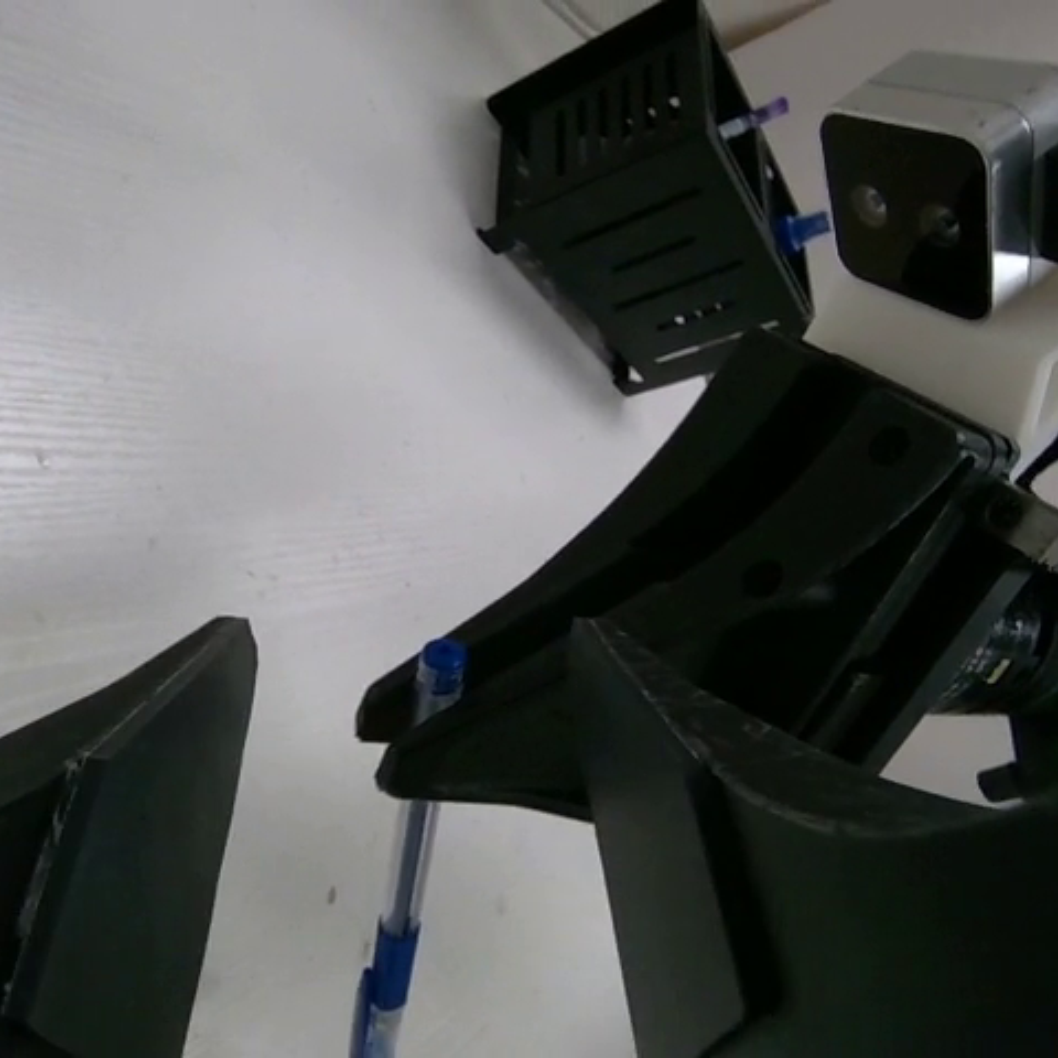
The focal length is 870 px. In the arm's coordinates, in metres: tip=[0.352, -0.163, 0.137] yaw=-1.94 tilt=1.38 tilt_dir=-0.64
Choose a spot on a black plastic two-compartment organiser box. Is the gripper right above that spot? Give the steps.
Black plastic two-compartment organiser box: pixel (640, 214)
Spot straight below the gripper: (26, 711)
Gap right in the picture ≈ 0.239 m
Gap up in the picture ≈ 0.277 m
Picture right, in the arm's axes = (cos(yaw), sin(yaw)) = (cos(-1.94), sin(-1.94)) = (-0.361, -0.933)
Picture up, in the arm's axes = (-sin(yaw), cos(yaw)) = (0.933, -0.361)
Move = gap right × picture right + gap up × picture up = 0.239 × (-0.361, -0.933) + 0.277 × (0.933, -0.361) = (0.172, -0.323) m
New position = tip + move = (0.352, -0.163) + (0.172, -0.323) = (0.524, -0.486) m
Length of the move = √(0.172² + (-0.323)²) = 0.366 m
Lined up (within 0.02 m)? 0.366 ≥ 0.02, so no
